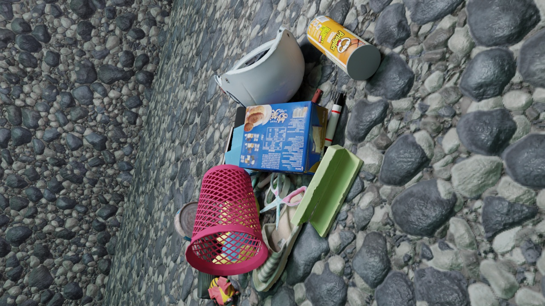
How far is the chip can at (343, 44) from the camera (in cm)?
85.8
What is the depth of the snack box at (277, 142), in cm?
90.5
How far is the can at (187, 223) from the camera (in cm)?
132.5
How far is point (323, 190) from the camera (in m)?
0.780
